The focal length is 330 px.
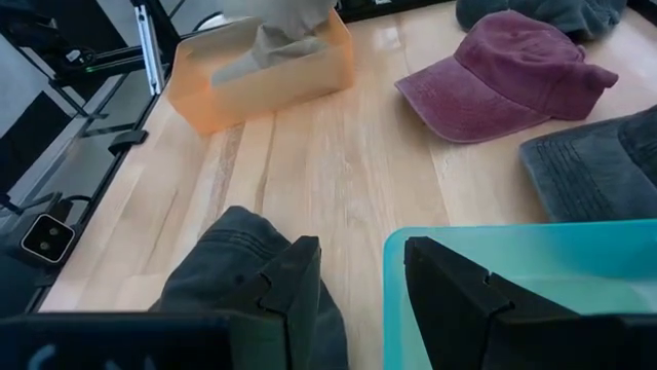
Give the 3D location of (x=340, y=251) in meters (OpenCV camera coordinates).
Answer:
(0.009, 0.059, 0.305)

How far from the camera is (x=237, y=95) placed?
431 millimetres

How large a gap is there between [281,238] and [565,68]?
0.310 metres

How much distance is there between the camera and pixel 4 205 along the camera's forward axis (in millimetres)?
1765

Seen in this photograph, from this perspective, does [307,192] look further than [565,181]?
Yes

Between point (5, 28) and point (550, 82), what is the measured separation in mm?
869

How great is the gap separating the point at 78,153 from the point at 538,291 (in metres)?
2.538

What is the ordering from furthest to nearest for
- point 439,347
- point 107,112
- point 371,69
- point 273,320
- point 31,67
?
point 107,112, point 31,67, point 371,69, point 439,347, point 273,320

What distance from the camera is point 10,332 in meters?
0.035

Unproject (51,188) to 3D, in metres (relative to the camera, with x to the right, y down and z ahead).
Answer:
(-1.600, 0.009, 1.889)

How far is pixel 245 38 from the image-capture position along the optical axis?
55.0cm

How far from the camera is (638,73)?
36.1cm

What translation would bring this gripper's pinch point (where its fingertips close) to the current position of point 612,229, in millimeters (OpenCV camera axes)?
(165, 8, 95)

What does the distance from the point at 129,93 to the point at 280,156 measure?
8.490 feet

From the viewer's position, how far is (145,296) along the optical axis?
32.0cm

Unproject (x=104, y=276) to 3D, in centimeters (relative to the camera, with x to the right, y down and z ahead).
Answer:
(-23.8, 9.5, 34.7)

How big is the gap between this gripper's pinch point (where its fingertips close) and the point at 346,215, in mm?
220

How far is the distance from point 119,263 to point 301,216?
203 millimetres

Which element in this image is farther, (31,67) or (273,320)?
(31,67)

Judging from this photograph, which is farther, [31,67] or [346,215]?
[31,67]

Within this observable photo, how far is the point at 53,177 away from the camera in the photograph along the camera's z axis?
6.437 ft

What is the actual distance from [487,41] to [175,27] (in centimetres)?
54.4

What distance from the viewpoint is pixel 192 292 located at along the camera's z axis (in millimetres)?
251

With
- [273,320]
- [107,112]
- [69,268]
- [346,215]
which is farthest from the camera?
[107,112]

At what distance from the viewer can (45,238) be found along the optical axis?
35.4 cm

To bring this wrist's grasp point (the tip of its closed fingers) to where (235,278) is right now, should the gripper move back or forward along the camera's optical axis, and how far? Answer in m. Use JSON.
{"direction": "forward", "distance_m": 0.160}

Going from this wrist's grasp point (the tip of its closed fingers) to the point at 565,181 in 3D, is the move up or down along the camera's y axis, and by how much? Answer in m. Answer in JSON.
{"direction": "up", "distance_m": 0.023}
